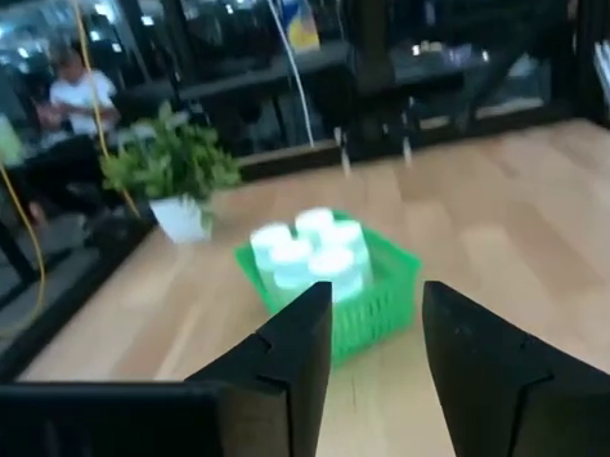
### To pick up the white pot, how wide is it across? Use cm. Number only.
6.0

### What's the depth to the green basket? Use cm. Number only.
31.1

### distance camera the white pot
Use cm. Number only.
55.1

